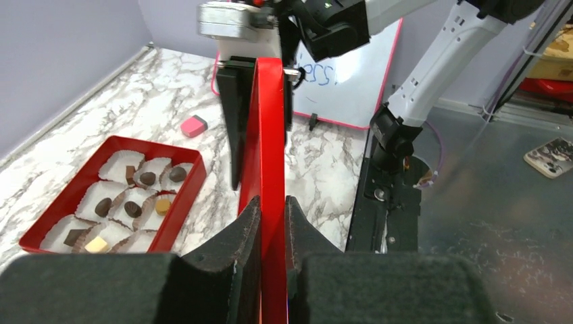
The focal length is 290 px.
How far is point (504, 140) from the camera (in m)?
0.721
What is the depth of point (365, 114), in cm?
67.5
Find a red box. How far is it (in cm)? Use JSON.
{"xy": [62, 207], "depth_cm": 50.2}
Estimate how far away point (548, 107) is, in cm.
78.4
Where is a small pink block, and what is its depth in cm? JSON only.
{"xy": [194, 126], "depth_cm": 67.6}
